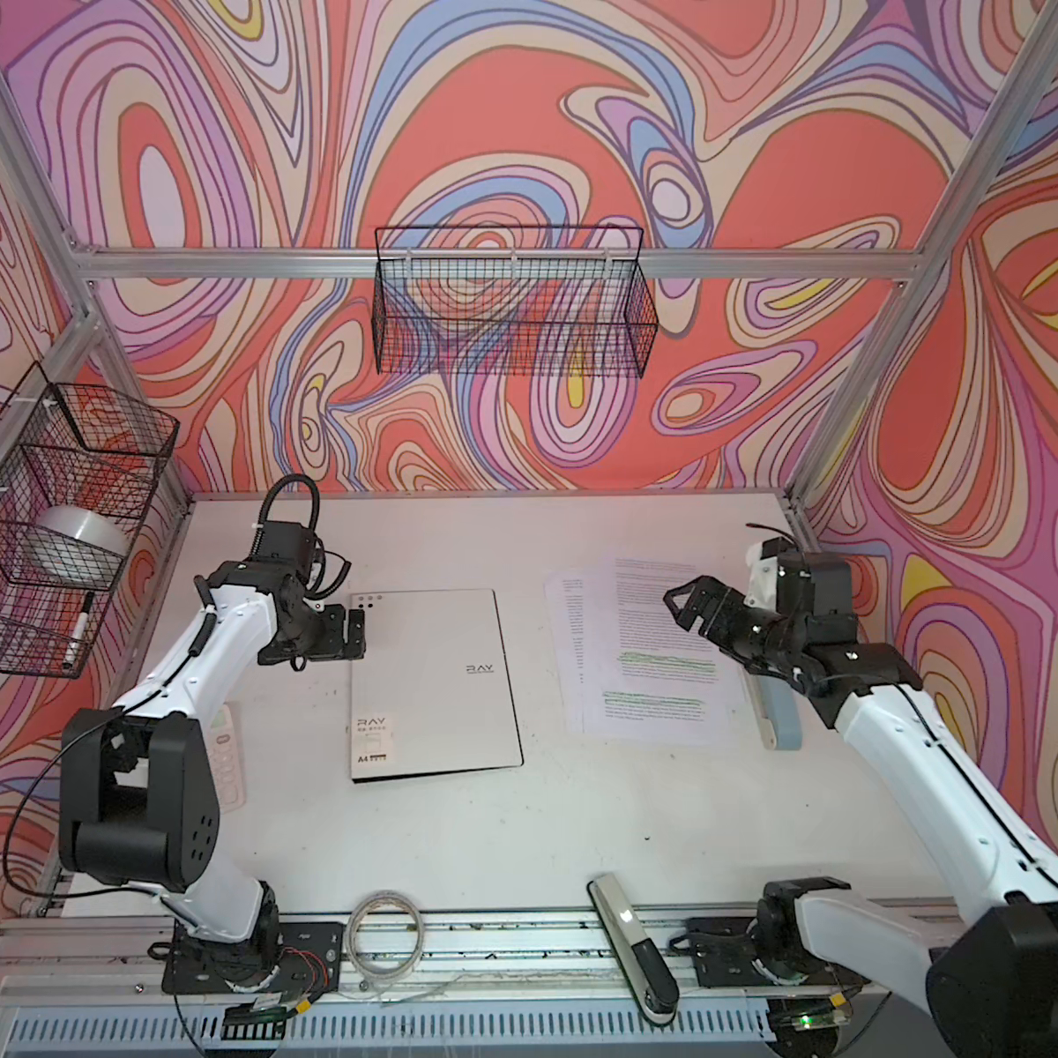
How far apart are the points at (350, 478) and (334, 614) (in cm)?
49.6
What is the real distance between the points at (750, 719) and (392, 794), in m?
0.53
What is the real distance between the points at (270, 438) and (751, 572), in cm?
84.3
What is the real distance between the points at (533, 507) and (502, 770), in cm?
55.1
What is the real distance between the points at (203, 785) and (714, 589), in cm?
56.4
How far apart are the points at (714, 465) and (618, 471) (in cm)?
18.9
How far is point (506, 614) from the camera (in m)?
1.06
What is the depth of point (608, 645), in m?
1.02
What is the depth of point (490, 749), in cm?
90.9
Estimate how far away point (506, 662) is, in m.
1.00
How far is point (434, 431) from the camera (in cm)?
118.0
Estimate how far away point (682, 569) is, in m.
1.12
